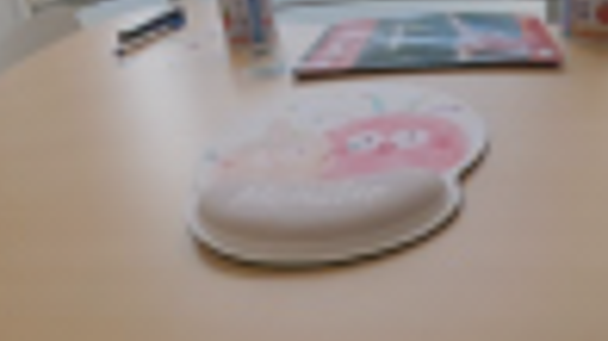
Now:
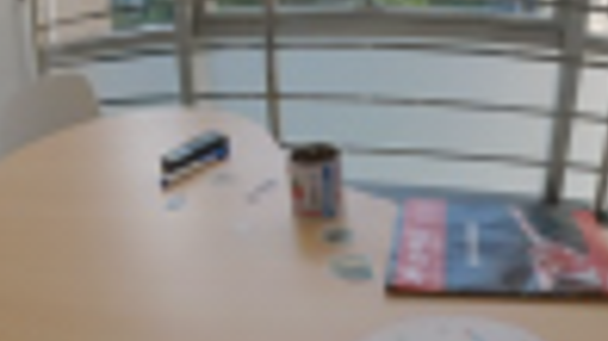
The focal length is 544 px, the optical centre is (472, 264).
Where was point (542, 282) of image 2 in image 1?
[463, 56]
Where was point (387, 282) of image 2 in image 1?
[295, 69]
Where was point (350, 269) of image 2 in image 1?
[268, 71]
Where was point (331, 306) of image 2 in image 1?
[237, 97]
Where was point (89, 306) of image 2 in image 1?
[27, 146]
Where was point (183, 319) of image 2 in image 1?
[100, 132]
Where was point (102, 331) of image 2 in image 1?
[30, 158]
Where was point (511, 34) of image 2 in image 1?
out of view
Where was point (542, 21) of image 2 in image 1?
out of view
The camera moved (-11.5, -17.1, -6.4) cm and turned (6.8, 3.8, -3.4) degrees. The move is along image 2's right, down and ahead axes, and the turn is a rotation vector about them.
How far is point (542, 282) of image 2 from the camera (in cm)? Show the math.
Match in image 1: (463, 56)
Lens distortion: too large to triangulate
Depth ≈ 61.7 cm
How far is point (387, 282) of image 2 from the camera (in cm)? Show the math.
Match in image 1: (295, 69)
Lens distortion: too large to triangulate
Depth ≈ 59.6 cm
